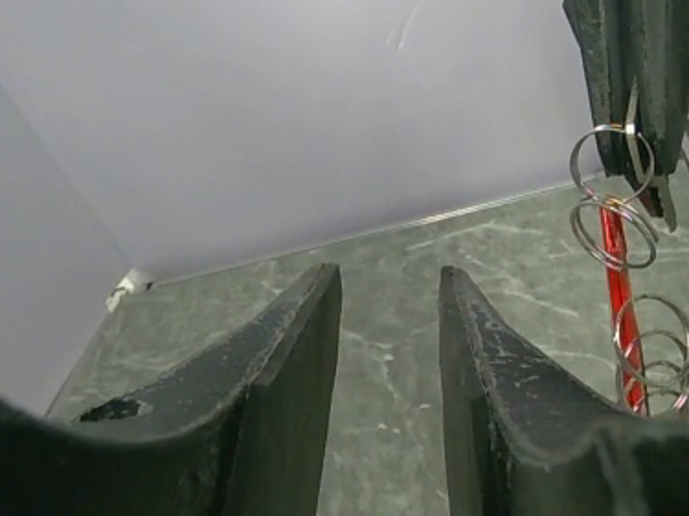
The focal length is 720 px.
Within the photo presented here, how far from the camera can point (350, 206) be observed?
35.31 inches

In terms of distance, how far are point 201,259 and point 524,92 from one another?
1.583 feet

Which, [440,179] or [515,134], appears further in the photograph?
[440,179]

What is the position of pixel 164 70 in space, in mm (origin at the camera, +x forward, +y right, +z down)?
(808, -199, -209)

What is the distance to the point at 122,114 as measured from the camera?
0.852m

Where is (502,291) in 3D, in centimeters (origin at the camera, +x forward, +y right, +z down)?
(69.0, 15.3, 3.2)

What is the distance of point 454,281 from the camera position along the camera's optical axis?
131 mm

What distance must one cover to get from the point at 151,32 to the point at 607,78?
0.707 m

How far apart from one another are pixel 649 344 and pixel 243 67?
505mm

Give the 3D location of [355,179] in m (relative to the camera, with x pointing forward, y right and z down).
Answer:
(0.868, 0.015, -0.096)

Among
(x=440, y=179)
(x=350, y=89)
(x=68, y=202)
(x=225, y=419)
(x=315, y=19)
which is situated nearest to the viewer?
(x=225, y=419)

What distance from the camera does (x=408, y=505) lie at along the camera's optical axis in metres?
0.557

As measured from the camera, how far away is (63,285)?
89.8 centimetres

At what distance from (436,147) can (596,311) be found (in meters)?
0.292

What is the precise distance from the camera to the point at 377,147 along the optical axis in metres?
0.835

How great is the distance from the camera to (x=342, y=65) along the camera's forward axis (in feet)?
2.532

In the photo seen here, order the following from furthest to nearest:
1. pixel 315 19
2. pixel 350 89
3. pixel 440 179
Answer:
pixel 440 179, pixel 350 89, pixel 315 19

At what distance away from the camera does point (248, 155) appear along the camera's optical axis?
0.867 m

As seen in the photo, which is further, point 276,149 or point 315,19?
point 276,149

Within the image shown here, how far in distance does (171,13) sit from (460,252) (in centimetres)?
39.6

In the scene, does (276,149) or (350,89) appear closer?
(350,89)

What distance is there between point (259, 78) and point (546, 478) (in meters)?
0.790

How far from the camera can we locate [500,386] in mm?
84
